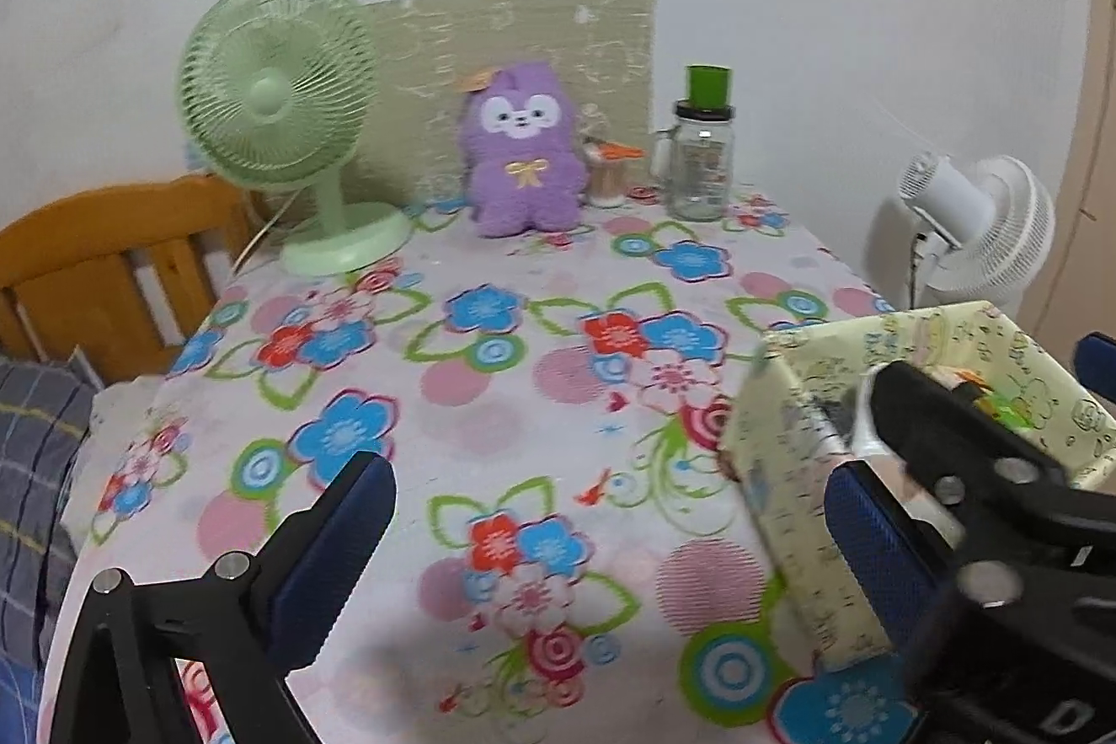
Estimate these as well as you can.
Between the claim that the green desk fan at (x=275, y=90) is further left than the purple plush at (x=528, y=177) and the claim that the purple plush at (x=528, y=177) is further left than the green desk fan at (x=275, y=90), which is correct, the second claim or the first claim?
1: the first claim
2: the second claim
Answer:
1
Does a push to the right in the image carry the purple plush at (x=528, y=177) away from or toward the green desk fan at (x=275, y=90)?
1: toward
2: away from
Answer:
2
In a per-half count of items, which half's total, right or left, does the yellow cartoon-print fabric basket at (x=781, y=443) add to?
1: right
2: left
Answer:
1
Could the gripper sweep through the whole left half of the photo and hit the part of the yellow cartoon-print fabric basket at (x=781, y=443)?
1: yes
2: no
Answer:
2
